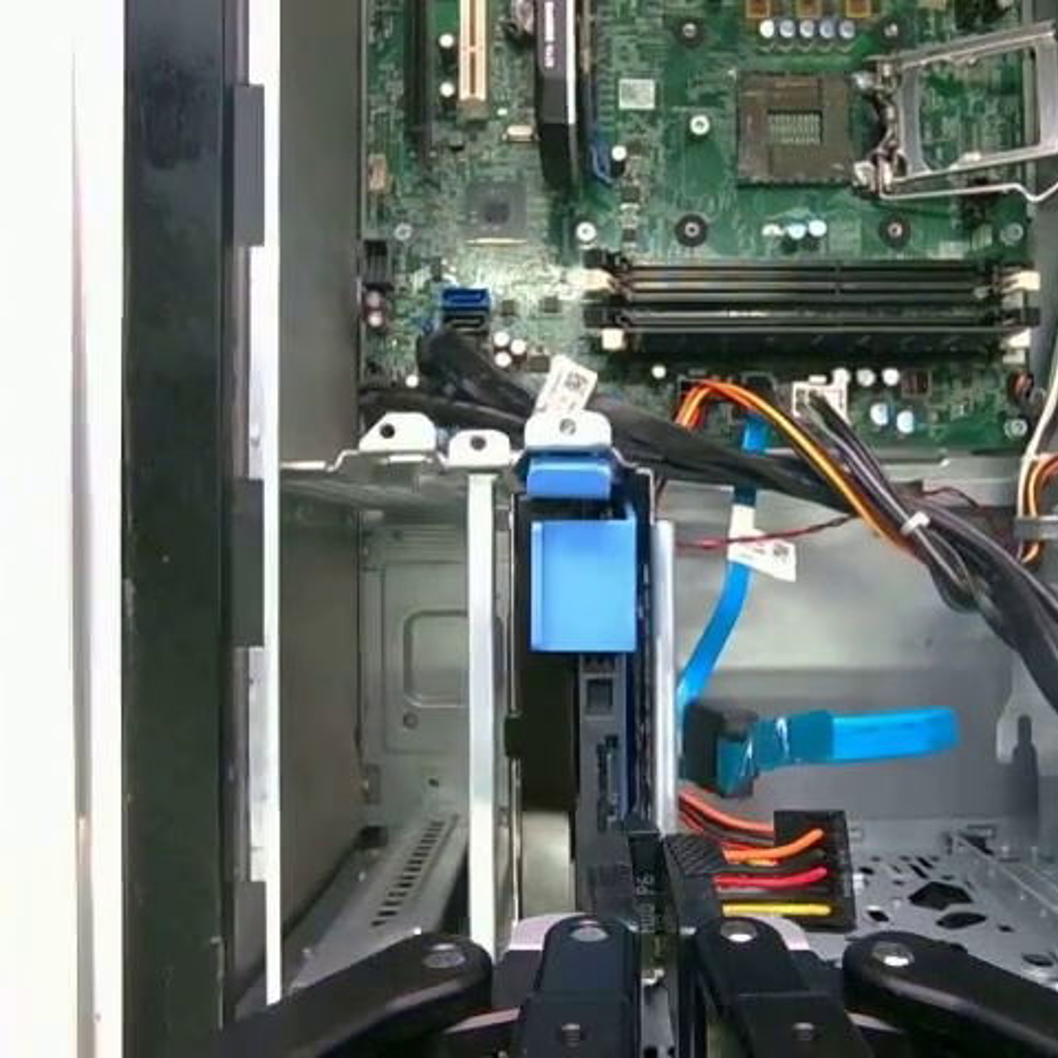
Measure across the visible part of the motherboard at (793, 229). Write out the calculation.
Physical span ≈ 24.4 cm
Edges: (362, 229), (1028, 229)
Span in pixels = 1028 - 362 = 666 px
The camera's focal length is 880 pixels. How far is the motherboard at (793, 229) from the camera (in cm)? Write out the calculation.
Depth = focal length · physical span / span in pixels = 880 · 24.4 / 666 = 32.2 cm
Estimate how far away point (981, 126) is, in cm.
32.1
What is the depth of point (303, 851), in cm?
24.2
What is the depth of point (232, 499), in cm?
16.3
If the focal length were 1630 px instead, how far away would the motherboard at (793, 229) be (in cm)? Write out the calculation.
Depth = focal length · physical span / span in pixels = 1630 · 24.4 / 666 = 59.7 cm
